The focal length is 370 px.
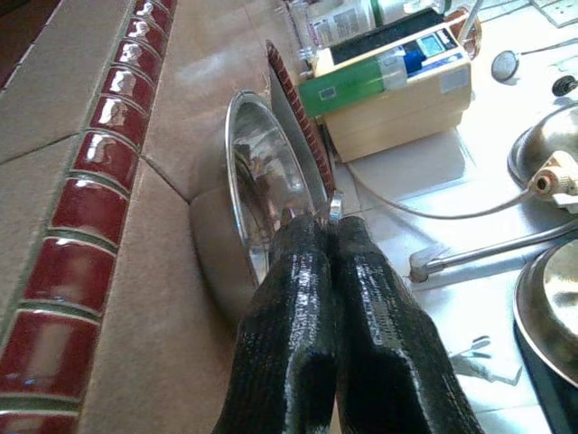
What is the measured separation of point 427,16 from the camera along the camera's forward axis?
75.1 centimetres

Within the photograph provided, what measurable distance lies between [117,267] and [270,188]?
14.1 centimetres

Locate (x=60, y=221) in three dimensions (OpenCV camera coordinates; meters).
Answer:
(-0.069, 0.002, 0.108)

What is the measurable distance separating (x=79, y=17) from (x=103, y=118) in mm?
117

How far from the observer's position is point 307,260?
71 mm

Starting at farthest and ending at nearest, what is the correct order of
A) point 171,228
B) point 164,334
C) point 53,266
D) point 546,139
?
point 546,139 → point 171,228 → point 164,334 → point 53,266

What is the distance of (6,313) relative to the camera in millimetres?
92

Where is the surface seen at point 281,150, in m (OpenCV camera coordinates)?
(-0.006, -0.042, 0.236)

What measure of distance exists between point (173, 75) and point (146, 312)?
0.123 m

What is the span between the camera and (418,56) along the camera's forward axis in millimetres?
589

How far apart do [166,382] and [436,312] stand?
578 millimetres

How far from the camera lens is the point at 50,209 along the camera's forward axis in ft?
0.365

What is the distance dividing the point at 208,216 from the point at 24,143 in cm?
7.7

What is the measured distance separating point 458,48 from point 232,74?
21.36 inches

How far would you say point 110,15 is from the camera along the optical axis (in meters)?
0.191

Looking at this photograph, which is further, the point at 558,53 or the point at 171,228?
the point at 558,53

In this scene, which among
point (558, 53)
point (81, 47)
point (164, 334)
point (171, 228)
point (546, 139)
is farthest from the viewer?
point (558, 53)

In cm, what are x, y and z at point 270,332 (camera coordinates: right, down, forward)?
(-0.3, 1.9, 5.9)

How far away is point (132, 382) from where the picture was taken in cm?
10.4

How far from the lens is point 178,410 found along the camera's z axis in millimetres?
118

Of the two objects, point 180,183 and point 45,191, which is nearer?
point 45,191

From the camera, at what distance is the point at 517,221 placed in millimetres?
642

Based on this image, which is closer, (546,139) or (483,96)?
(546,139)
